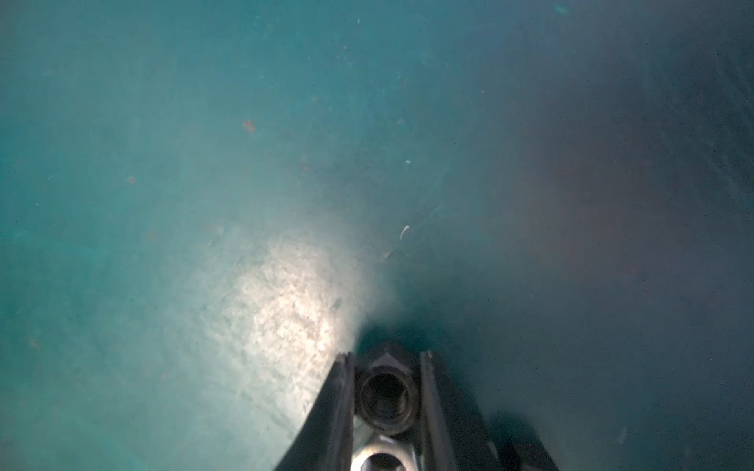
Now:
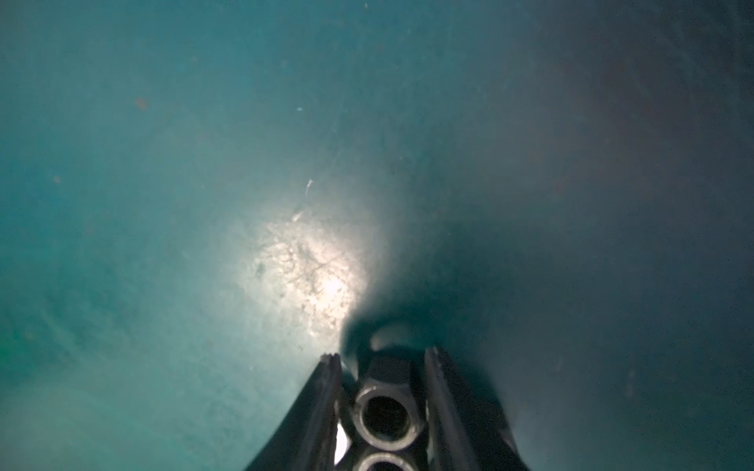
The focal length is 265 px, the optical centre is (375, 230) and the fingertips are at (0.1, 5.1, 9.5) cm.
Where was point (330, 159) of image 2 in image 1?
[429, 211]
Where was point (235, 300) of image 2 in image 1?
[301, 332]
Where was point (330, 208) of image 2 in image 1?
[420, 257]
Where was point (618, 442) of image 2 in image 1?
out of view
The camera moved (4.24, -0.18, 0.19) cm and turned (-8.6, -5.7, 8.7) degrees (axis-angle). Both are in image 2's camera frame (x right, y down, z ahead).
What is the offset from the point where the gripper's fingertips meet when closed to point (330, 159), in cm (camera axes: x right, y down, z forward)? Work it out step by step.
Match in image 1: (429, 211)
Lens distortion: small
Without the rotation = (429, 211) rotated by (8.6, 5.7, -8.7) degrees = (452, 159)
Disparity in x = 452 - 330 = 122 px
Pixels from centre = 452 - 375 = 77 px
Depth = (focal length * move right - pixels from centre * move ahead) / disparity = (265 * 4.24 - 77 * 0.19) / 122 = (1123.6 - 14.63) / 122 = 1108.97 / 122 = 9.1 cm
Right of the camera = (x - centre x) * depth / focal length = (330 - 375) * 9.1 / 265 = -1.5 cm
Down from the camera = (y - centre y) * depth / focal length = (159 - 230) * 9.1 / 265 = -2.4 cm
Offset = (right, down, depth) - fingertips = (-1.5, -2.4, 9.1) - (0.1, 5.1, 9.5) = (-1.6, -7.5, -0.4) cm
Between the fingers? no
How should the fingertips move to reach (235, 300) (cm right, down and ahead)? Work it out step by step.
Match in image 1: (301, 332)
Lens distortion: small
Without the rotation = (301, 332) rotated by (8.6, 5.7, -8.7) degrees = (344, 294)
Disparity in x = 344 - 235 = 109 px
Pixels from centre = 344 - 375 = -31 px
Depth = (focal length * move right - pixels from centre * move ahead) / disparity = (265 * 4.24 - (-31) * 0.19) / 109 = (1123.6 - (-5.89)) / 109 = 1129.49 / 109 = 10.4 cm
Right of the camera = (x - centre x) * depth / focal length = (235 - 375) * 10.4 / 265 = -5.5 cm
Down from the camera = (y - centre y) * depth / focal length = (300 - 230) * 10.4 / 265 = 2.7 cm
Offset = (right, down, depth) - fingertips = (-5.5, 2.7, 10.4) - (0.1, 5.1, 9.5) = (-5.6, -2.4, 0.9) cm
Between the fingers? no
